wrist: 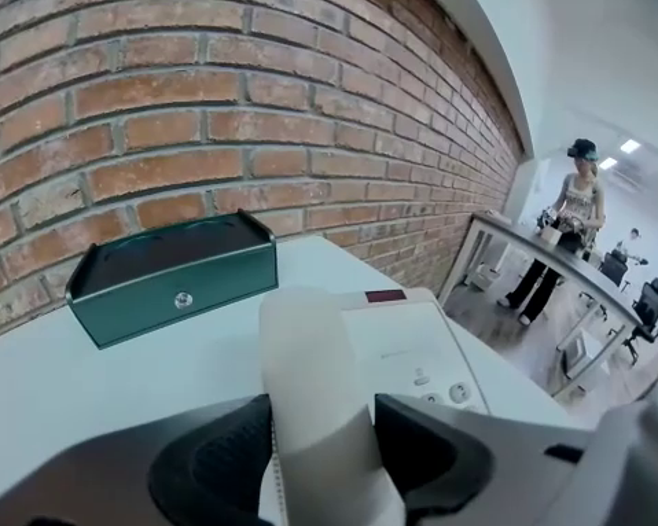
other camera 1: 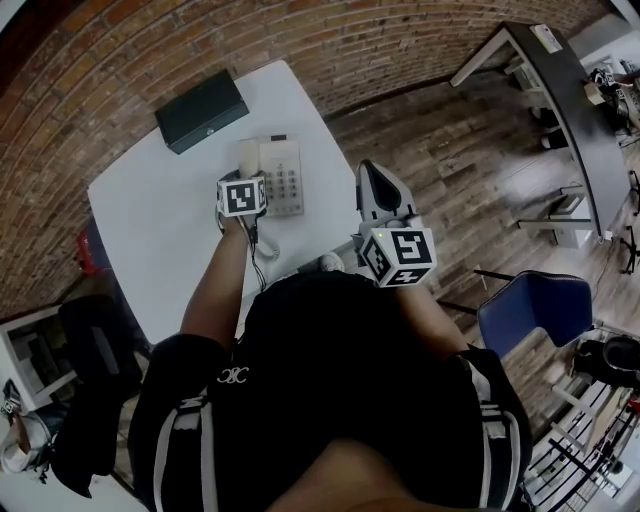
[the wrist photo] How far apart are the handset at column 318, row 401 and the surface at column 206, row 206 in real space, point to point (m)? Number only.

0.344

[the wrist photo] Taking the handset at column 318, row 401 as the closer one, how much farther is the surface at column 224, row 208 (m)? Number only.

0.257

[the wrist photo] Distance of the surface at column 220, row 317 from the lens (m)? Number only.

0.228

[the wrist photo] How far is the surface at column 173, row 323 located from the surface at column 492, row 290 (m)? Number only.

2.572

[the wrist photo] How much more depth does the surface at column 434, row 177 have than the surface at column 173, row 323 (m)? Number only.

0.508

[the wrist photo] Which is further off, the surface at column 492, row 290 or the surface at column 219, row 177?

surface at column 492, row 290

